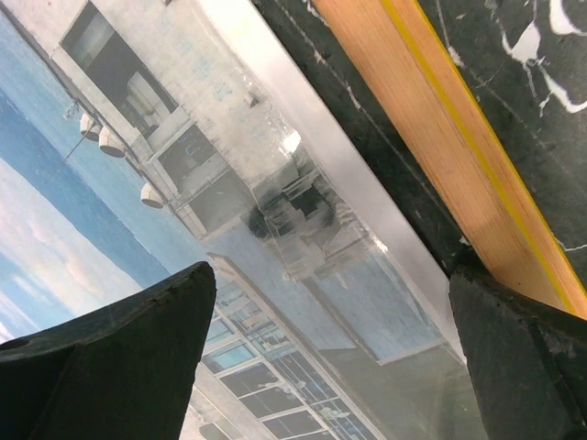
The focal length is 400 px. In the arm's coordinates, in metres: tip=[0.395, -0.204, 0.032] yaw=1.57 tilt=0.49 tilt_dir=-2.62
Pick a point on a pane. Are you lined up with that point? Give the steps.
Pane: pixel (249, 380)
Where the gripper would land: (336, 260)
Gap right in the picture: about -0.049 m
Gap up in the picture: about -0.083 m
Picture right, in the arm's axes = (cos(yaw), sin(yaw)) = (cos(1.57), sin(1.57)) = (0.001, 1.000)
Picture up, in the arm's axes = (-sin(yaw), cos(yaw)) = (-1.000, 0.001)
Move = gap right * picture right + gap up * picture up = -0.049 * (0.001, 1.000) + (-0.083) * (-1.000, 0.001) = (0.083, -0.049) m
Target = tip + move = (0.395, -0.204) + (0.083, -0.049) = (0.478, -0.253) m
Distance to move = sqrt(0.083^2 + (-0.049)^2) = 0.096 m
Lined up (within 0.02 m)? 0.096 >= 0.02, so no
